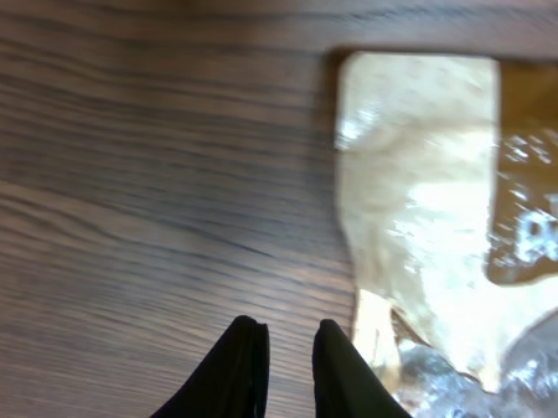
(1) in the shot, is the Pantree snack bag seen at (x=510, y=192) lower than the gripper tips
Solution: No.
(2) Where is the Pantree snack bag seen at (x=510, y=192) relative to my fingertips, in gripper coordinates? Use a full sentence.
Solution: The fingertips will meet the Pantree snack bag seen at (x=510, y=192) after a gripper-frame move of 2.6 inches to the right, 0.9 inches up and 1.3 inches forward.
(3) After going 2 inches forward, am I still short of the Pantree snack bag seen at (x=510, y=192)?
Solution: No.
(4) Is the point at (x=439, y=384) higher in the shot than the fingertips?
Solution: No.
